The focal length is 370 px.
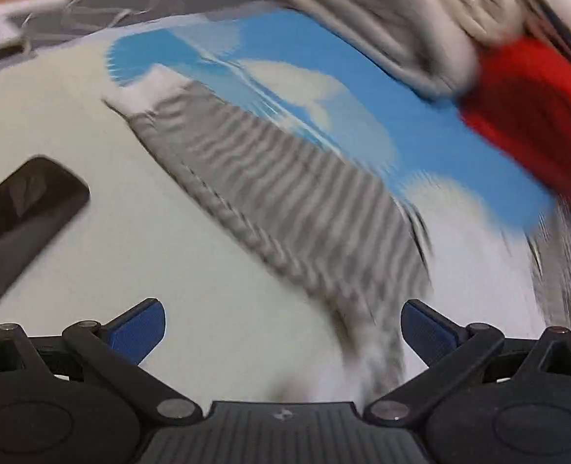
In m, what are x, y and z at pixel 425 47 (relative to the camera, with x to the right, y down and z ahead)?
(0.280, -0.362, 0.615)

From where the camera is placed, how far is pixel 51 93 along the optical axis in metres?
0.316

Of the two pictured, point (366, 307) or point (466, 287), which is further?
point (466, 287)

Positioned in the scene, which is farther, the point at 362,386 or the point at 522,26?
the point at 522,26

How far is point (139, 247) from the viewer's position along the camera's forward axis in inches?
10.49

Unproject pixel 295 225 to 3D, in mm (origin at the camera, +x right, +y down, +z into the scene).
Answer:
(9, -6, 318)

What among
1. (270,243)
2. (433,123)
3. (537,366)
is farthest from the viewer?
(433,123)

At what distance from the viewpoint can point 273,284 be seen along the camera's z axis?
11.44 inches

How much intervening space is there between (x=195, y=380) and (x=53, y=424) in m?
0.189

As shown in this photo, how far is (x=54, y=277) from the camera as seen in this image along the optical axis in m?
0.225

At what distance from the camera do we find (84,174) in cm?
28.2

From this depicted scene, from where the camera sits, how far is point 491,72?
0.599 m

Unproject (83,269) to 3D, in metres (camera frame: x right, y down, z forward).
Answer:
(-0.149, 0.029, 0.239)

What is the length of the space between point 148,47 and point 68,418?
0.494 m

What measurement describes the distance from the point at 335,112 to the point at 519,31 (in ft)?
1.726

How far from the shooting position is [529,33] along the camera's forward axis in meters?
0.590

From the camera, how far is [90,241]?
25.3 centimetres

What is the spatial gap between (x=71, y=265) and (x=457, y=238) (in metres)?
0.420

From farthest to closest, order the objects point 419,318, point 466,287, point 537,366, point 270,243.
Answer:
point 466,287
point 270,243
point 419,318
point 537,366

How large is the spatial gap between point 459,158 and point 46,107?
61.0 cm

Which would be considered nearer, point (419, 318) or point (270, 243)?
point (419, 318)

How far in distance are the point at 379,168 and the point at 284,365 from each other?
0.290 meters

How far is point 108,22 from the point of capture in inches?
16.98
